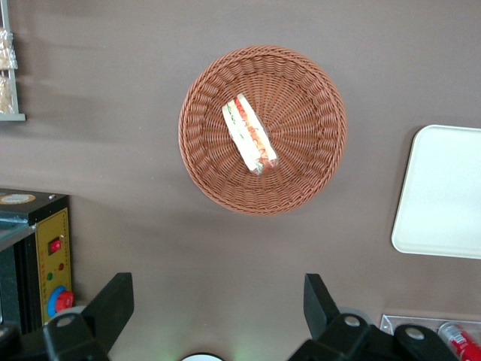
[request] In the approach direction, what's the distance between the fingertips and the basket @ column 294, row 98 in centimetres? Leave out the unit.
[reply] 39.8
[request] How far must the end effector travel sideways and vertically to aim directly at the basket in centimetres?
[reply] right: 11.0 and up: 14.6
